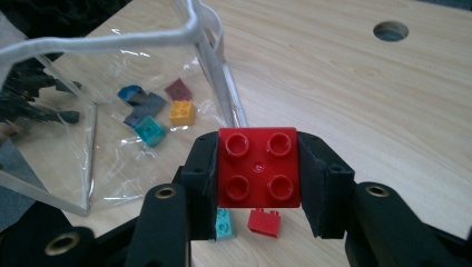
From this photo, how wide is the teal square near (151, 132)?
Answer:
Around 3.9 cm
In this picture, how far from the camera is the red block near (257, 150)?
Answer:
Around 10.1 cm
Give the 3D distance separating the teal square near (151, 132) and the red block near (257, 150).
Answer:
Around 27.4 cm
